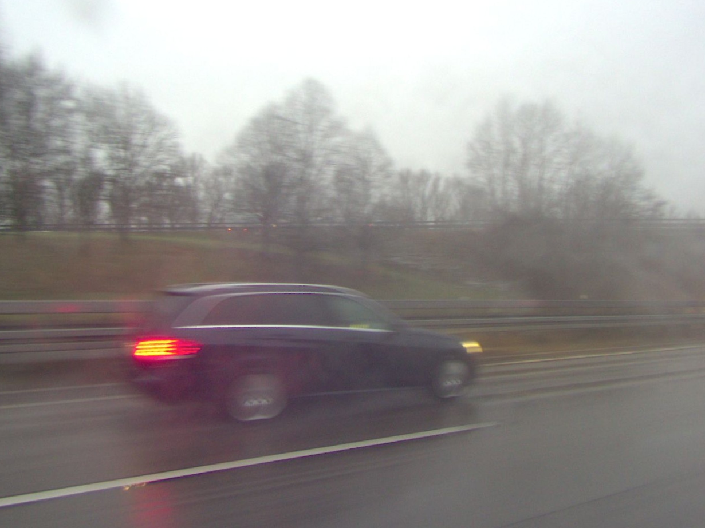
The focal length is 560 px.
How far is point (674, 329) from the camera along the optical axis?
1806 cm

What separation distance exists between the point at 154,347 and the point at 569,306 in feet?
44.6

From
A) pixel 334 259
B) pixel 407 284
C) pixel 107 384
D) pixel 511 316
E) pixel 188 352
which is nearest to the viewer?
pixel 107 384

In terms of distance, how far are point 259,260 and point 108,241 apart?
40.1 feet

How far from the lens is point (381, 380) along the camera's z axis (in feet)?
22.6

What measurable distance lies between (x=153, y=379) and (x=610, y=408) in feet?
17.9

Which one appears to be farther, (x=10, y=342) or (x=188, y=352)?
(x=188, y=352)

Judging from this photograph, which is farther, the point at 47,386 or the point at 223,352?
the point at 223,352

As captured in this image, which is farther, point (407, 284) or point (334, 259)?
point (334, 259)

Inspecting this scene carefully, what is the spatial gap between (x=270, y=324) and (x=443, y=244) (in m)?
51.1

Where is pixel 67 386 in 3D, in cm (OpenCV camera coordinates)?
(-258, 107, 489)

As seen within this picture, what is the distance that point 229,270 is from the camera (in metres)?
39.9

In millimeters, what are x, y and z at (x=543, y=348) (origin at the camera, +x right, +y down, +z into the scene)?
(4396, 1884, 13407)

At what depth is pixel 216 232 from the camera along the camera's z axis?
6120 centimetres

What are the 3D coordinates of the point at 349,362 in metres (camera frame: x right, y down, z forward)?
(-0.05, 1.13, 6.66)

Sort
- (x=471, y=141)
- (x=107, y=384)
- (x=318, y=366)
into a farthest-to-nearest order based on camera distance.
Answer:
(x=318, y=366) > (x=107, y=384) > (x=471, y=141)

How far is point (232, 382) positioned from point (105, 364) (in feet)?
4.10

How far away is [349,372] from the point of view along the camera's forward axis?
6621mm

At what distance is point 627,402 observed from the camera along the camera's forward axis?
7.64 m

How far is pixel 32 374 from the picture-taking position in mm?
4690

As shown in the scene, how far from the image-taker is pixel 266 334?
5.99m

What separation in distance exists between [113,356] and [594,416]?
211 inches

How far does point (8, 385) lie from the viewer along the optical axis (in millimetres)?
4567
